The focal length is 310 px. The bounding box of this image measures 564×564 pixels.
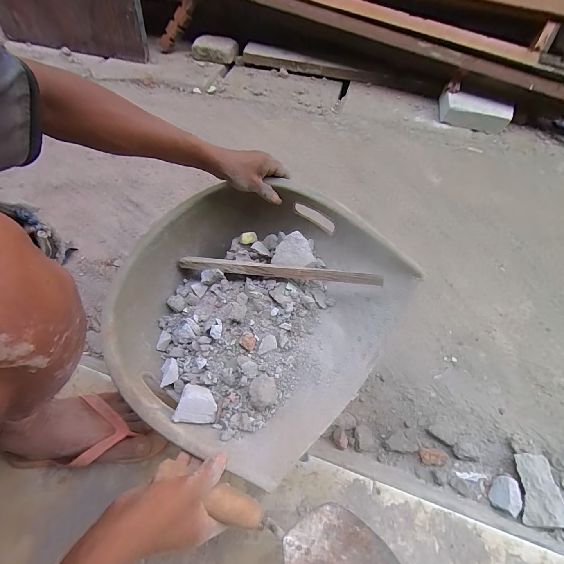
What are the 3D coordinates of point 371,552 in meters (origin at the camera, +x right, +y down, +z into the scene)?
(0.092, 0.280, 0.320)

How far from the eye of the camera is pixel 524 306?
32.28 inches

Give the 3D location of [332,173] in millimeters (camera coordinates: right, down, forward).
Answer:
(175, -374, 1066)

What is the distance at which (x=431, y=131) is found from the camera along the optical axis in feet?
4.078

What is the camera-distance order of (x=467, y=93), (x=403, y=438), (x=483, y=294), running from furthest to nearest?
(x=467, y=93), (x=483, y=294), (x=403, y=438)

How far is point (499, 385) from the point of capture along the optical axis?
720mm

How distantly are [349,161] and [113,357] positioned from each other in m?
0.931

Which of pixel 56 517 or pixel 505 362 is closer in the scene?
pixel 56 517

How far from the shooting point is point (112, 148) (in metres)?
0.420

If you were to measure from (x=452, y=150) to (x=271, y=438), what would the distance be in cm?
121.8

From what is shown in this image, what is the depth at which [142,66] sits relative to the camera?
56.17 inches

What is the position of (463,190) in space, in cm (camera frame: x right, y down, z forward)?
(60.5, -30.4, 102.9)

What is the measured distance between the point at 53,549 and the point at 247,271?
0.459m

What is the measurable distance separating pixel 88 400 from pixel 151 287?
0.197m

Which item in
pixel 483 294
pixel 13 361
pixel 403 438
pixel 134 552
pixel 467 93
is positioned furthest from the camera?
pixel 467 93

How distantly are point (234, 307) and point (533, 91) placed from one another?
146.3cm

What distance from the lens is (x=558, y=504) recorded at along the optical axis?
0.572 meters

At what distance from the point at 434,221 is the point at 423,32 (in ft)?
2.733

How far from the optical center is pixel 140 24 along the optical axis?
1.358 metres

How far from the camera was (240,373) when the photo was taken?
0.435m

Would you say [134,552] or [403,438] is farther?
[403,438]

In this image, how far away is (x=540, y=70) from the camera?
1.175 meters

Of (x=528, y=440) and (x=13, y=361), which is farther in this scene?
(x=528, y=440)
